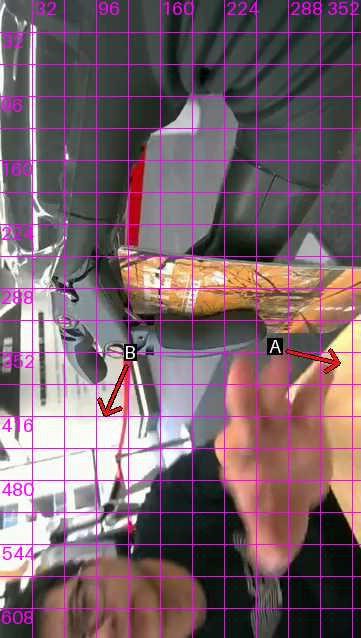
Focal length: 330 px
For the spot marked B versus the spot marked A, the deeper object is the spot marked B.
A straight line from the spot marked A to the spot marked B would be 4.98m long.
